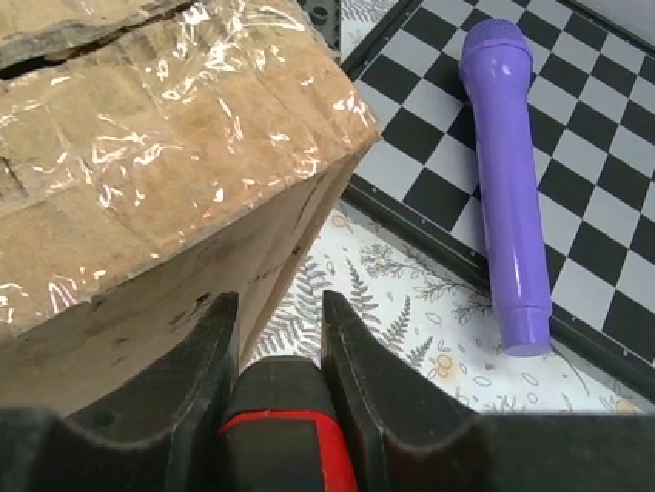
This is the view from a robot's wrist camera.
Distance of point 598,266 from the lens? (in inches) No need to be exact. 16 inches, roughly.
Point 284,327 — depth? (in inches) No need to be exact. I'd estimate 13 inches.
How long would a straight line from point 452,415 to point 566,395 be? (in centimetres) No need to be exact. ~33 centimetres
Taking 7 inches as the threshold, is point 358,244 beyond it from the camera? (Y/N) Y.
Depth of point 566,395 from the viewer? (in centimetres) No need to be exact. About 37 centimetres from the camera.
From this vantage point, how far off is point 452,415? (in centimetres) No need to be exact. Estimated at 7 centimetres.
